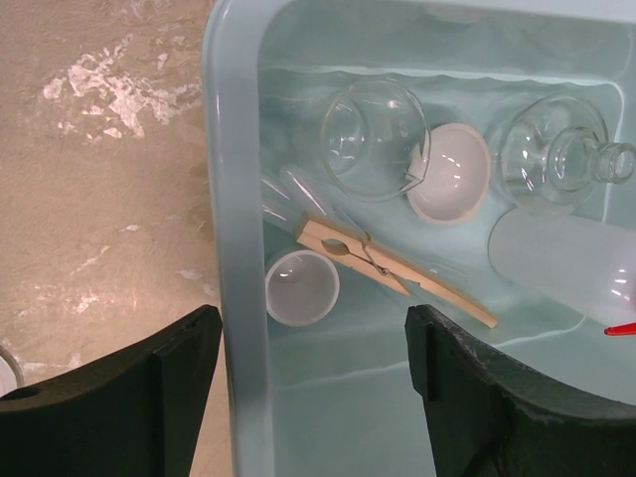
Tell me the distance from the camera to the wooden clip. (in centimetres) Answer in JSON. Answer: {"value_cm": 26.1}
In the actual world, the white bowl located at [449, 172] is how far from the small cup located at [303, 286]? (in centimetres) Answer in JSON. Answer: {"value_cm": 12.2}
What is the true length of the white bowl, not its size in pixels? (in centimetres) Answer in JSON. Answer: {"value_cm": 6.6}
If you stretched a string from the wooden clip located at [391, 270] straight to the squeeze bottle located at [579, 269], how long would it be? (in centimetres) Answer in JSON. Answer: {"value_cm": 11.1}
